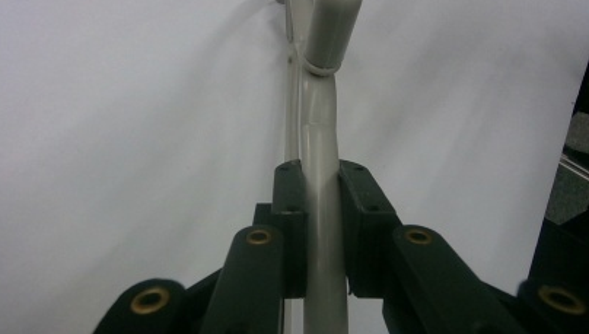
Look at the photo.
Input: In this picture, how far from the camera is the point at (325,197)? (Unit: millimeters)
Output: 98 millimeters
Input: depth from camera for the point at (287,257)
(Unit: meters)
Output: 0.08 meters
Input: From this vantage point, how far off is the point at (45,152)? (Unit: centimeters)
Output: 20 centimeters
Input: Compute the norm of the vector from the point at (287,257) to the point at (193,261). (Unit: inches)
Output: 5 inches
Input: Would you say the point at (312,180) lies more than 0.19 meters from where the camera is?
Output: No
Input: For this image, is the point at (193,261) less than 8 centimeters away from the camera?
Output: No
